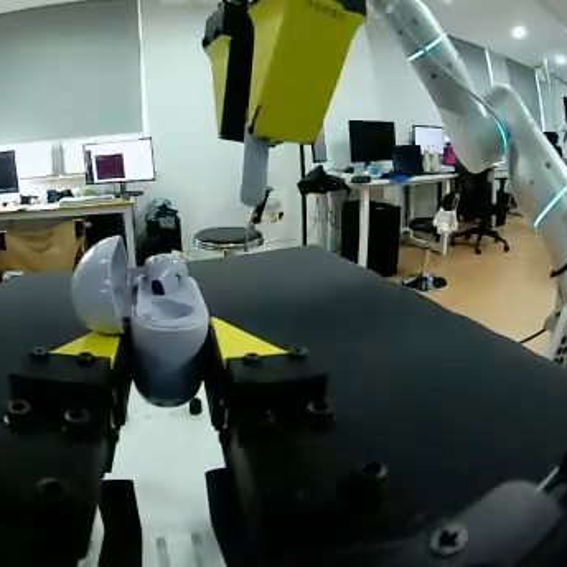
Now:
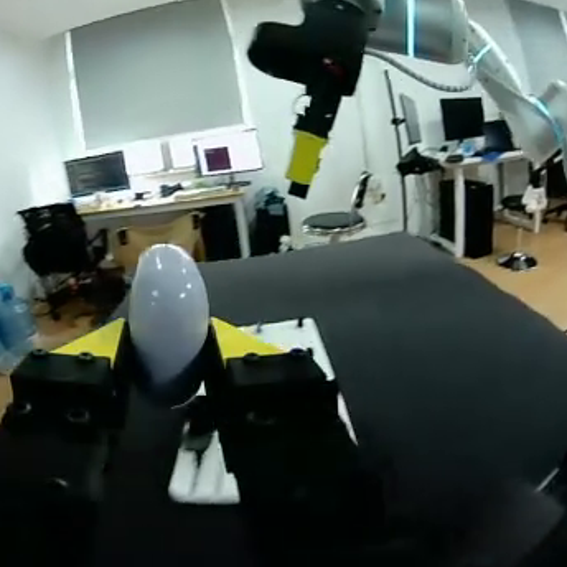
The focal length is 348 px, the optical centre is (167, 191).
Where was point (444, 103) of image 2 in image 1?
[352, 124]
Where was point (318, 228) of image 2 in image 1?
[211, 242]
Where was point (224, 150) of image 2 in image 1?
[118, 158]
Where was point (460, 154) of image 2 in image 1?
[367, 175]
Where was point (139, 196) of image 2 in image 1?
[25, 200]
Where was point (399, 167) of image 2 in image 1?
[301, 185]
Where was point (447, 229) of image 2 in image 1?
[348, 250]
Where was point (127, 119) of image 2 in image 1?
[23, 118]
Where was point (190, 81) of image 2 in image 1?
[90, 84]
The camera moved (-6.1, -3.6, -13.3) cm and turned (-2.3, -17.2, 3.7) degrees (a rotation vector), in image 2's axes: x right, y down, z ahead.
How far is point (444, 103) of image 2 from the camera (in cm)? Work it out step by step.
Same point in image 1: (352, 124)
Lens distortion: too large to triangulate
Depth by eye ~ 214.2 cm
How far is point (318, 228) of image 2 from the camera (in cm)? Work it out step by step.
Same point in image 1: (211, 242)
Lens distortion: too large to triangulate
Depth by eye ~ 167.6 cm
